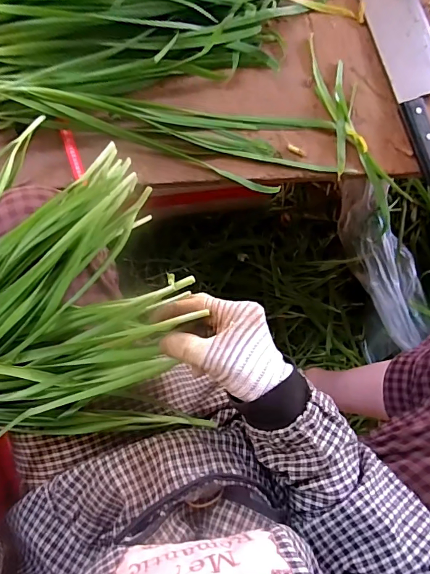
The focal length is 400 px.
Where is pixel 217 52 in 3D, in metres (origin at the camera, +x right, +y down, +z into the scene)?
(0.001, -0.249, 0.474)

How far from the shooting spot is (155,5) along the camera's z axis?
0.444m

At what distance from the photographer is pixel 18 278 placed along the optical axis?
0.337 metres

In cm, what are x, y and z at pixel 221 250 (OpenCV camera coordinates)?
(0.9, -5.8, 71.7)

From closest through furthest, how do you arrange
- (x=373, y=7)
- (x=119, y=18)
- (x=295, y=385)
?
(x=295, y=385)
(x=119, y=18)
(x=373, y=7)

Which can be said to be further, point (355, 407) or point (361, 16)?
point (355, 407)

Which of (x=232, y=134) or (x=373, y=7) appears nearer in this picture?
(x=232, y=134)

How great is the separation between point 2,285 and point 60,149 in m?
0.183

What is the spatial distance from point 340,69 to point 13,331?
1.490 ft

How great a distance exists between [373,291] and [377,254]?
5.7 cm

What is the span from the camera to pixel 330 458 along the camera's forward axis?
1.036ft

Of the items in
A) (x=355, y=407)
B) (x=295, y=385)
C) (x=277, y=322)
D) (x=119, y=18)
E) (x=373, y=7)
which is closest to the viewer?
(x=295, y=385)

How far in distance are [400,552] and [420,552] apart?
0.019 m

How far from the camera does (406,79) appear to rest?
1.674ft

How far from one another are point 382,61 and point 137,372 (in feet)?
1.481

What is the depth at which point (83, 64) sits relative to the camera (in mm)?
419

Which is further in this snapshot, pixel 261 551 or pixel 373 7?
pixel 373 7

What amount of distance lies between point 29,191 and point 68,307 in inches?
4.81

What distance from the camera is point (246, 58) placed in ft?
1.580

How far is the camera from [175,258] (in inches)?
28.31

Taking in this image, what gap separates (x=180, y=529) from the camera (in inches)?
12.17

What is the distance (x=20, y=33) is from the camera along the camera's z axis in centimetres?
40.7

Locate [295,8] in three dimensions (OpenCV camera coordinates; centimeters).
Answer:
(8.8, -30.8, 50.5)
